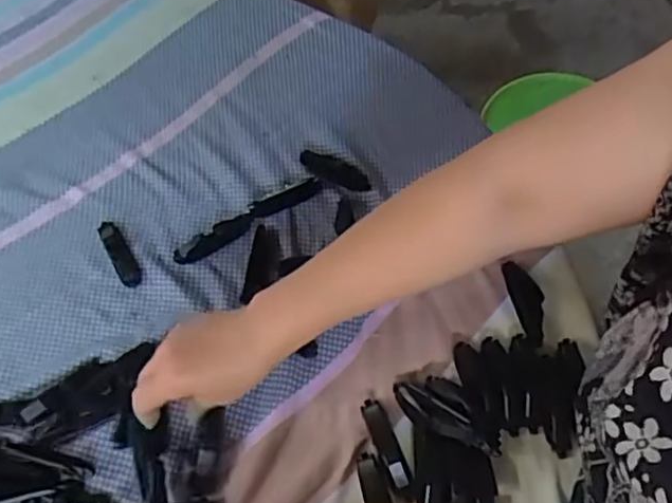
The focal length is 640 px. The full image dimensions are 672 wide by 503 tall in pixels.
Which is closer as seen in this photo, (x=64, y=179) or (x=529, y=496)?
(x=529, y=496)

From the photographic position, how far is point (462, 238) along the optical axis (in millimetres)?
399

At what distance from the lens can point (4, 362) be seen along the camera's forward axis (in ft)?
1.901

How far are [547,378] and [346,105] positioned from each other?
0.354 metres

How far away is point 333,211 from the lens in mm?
630

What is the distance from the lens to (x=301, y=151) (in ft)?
2.189

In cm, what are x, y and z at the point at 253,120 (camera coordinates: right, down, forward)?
(-9.1, -14.4, 70.7)

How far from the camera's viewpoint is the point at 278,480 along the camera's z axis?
0.505 meters

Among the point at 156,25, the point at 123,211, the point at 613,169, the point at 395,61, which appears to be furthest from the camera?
the point at 156,25

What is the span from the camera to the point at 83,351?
57.8cm

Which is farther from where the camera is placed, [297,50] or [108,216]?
[297,50]

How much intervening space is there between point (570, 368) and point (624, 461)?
26.3 centimetres

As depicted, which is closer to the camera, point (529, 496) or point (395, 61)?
point (529, 496)

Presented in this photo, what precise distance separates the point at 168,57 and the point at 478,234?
51.6 centimetres

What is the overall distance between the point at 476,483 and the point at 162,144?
47.1 cm

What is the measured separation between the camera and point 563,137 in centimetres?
34.9

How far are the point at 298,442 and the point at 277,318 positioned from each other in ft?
0.402

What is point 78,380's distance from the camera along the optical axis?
1.812 feet

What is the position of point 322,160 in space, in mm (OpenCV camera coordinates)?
(-14, -95, 665)

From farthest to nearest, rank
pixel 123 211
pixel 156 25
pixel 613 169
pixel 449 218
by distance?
pixel 156 25 → pixel 123 211 → pixel 449 218 → pixel 613 169

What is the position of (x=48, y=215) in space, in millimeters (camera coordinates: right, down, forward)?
(-297, -38, 669)

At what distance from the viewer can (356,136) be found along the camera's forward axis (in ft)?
2.217

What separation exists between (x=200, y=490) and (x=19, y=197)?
0.375m
